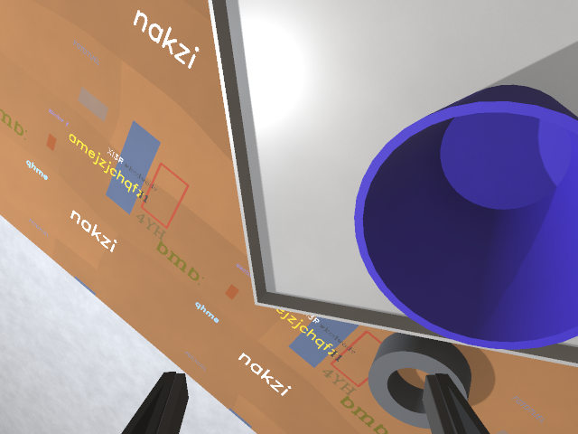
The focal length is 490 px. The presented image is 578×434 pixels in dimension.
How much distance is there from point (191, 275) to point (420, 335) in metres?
0.159

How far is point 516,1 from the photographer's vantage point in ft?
0.621

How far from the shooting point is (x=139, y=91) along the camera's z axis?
28.8 cm

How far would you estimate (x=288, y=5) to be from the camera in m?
0.227

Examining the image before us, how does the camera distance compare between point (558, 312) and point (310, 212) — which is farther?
point (310, 212)

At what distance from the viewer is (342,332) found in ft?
0.989

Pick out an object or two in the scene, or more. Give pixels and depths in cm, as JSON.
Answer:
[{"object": "tray", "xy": [345, 108], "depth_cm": 23.6}, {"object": "cup", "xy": [479, 220], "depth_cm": 21.6}]

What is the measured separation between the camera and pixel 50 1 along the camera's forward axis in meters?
0.287

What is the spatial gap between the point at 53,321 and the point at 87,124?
5.817 feet

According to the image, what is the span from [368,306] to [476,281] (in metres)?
0.101

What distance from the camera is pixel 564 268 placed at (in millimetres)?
170

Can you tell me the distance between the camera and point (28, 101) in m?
0.331

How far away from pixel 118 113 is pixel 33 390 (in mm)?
2287

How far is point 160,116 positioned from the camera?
0.289m

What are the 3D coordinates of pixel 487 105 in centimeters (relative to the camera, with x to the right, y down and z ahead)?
(5.3, -3.0, 13.2)

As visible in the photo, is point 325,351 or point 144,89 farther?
point 325,351

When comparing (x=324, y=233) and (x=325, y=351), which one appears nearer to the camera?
(x=324, y=233)

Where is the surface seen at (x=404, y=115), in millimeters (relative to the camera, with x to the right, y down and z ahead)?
(53, -47, 226)
